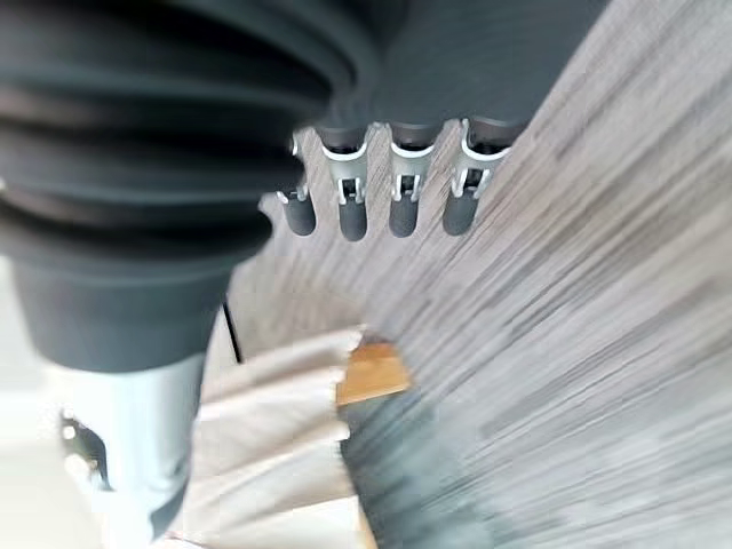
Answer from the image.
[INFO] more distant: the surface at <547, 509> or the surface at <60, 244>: The surface at <547, 509>.
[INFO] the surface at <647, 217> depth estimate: 546 mm.
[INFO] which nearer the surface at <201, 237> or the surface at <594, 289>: The surface at <201, 237>.
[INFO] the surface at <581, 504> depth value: 644 mm.
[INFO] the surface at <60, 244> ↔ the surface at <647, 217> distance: 704 mm.
